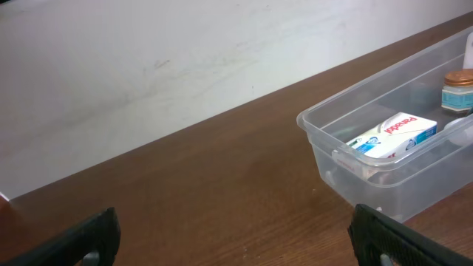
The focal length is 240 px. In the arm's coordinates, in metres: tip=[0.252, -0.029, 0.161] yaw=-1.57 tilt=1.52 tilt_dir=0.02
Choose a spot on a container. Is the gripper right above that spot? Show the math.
Container: at (417, 176)
Going straight down, the gripper lands: below the picture
Offset right in the picture: about 0.136 m
Offset up in the picture: about 0.102 m
Picture right, in the arm's axes = (cos(yaw), sin(yaw)) = (cos(-1.57), sin(-1.57)) = (0.001, -1.000)
Picture up, in the arm's axes = (-sin(yaw), cos(yaw)) = (1.000, 0.001)
Move = offset right * picture right + offset up * picture up = 0.136 * (0.001, -1.000) + 0.102 * (1.000, 0.001) = (0.102, -0.136) m
Target = tip + move = (0.252, -0.029) + (0.102, -0.136) = (0.354, -0.165) m
Distance to move = sqrt(0.102^2 + (-0.136)^2) = 0.170 m
Lined up (within 0.02 m)? 0.170 >= 0.02, so no
